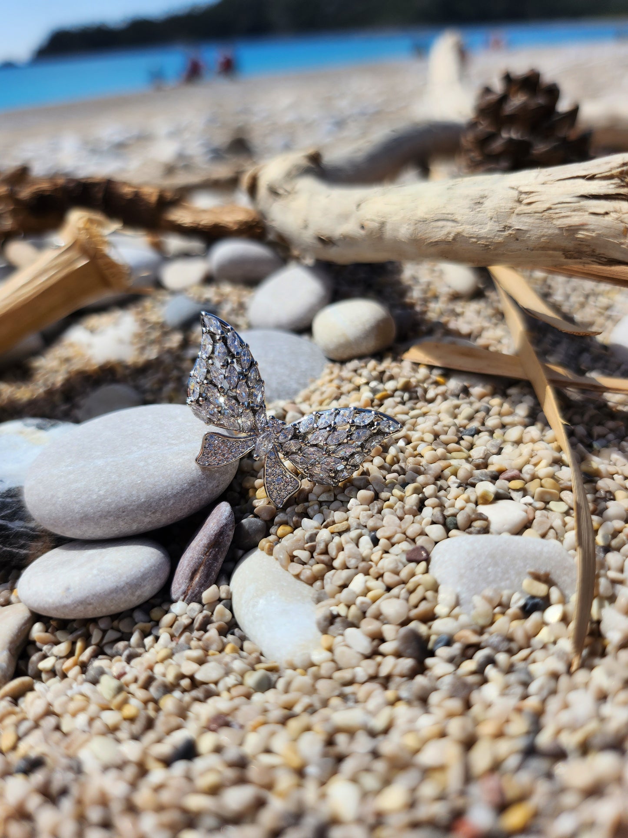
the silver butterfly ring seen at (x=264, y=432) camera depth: 0.12 m
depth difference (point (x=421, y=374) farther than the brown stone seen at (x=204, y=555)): 0.03 m
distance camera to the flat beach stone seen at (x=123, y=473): 0.12 m
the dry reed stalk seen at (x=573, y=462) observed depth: 0.11 m
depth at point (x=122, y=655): 0.11 m
